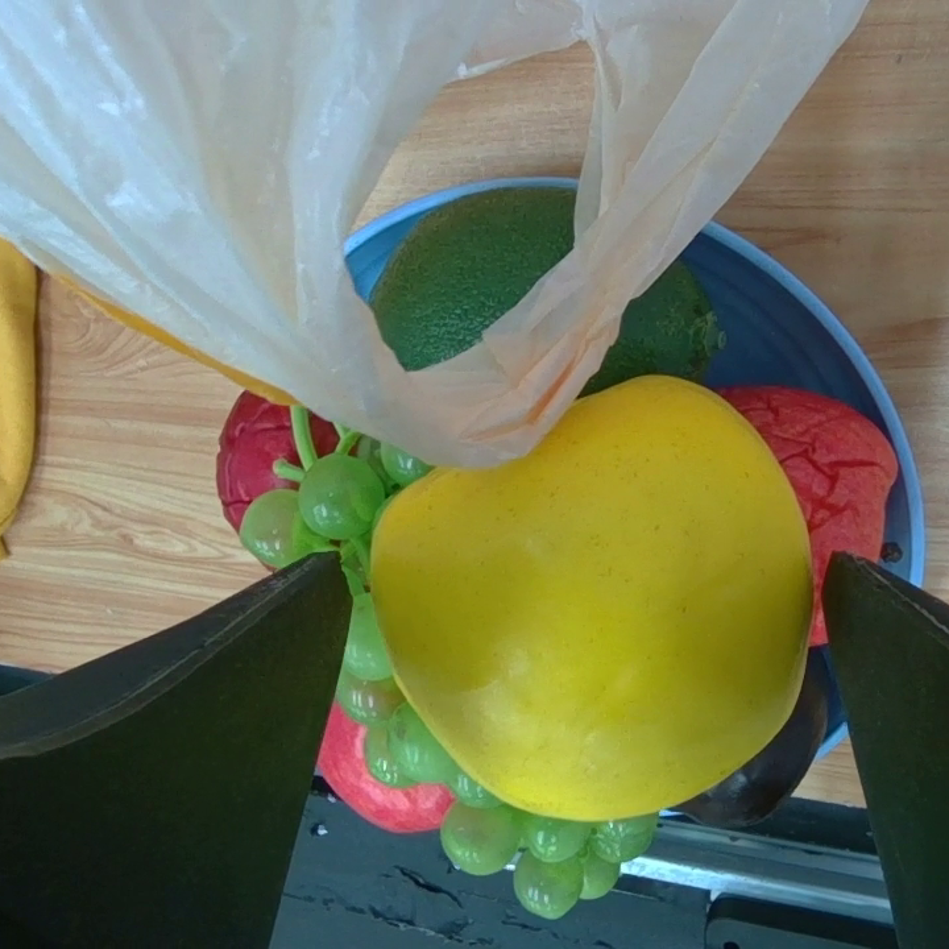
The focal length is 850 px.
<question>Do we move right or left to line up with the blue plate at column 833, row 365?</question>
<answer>right</answer>
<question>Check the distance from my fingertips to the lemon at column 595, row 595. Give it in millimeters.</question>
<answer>27</answer>
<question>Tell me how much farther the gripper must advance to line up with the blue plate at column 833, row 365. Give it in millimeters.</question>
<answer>66</answer>
